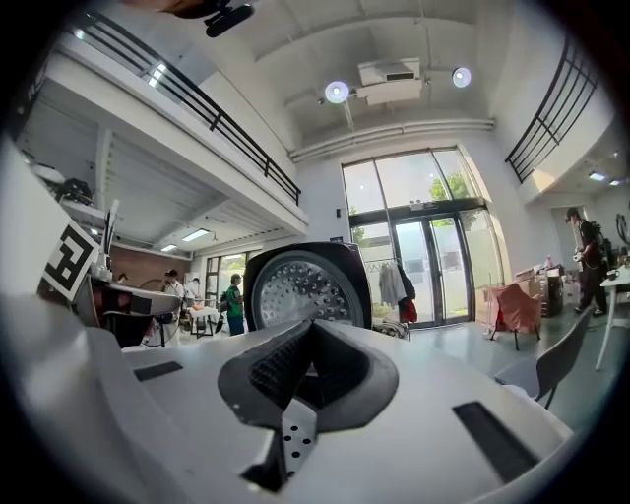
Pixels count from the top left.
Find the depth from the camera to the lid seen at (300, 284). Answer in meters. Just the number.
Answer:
0.26
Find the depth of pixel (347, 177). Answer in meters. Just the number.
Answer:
3.78
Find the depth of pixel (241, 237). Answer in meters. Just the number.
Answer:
4.28
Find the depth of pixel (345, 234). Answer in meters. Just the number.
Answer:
3.24
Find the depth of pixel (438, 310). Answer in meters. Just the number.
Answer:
2.38
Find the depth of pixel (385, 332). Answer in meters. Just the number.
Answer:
2.30
